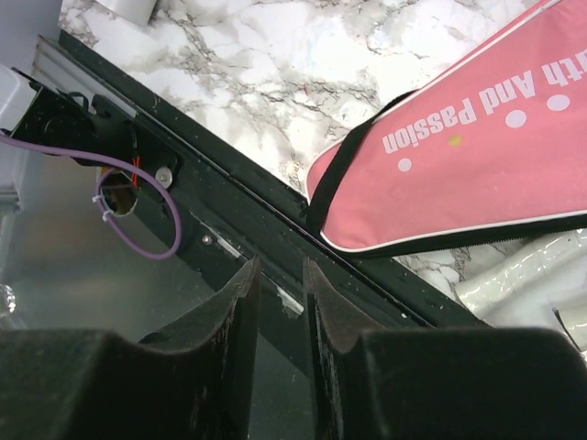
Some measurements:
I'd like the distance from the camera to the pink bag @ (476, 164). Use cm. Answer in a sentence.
Looking through the camera, the pink bag @ (476, 164) is about 25.1 cm away.
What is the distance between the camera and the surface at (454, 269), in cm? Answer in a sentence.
The surface at (454, 269) is at a depth of 29.7 cm.
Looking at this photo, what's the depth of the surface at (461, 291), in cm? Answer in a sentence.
Along the camera's viewing axis, the surface at (461, 291) is 27.4 cm out.
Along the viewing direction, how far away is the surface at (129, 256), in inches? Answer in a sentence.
From where the picture was taken, the surface at (129, 256) is about 20.1 in away.
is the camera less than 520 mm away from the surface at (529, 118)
yes
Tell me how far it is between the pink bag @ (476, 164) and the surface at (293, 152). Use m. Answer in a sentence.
In the real scene, the pink bag @ (476, 164) and the surface at (293, 152) are separated by 0.175 m, point to point.
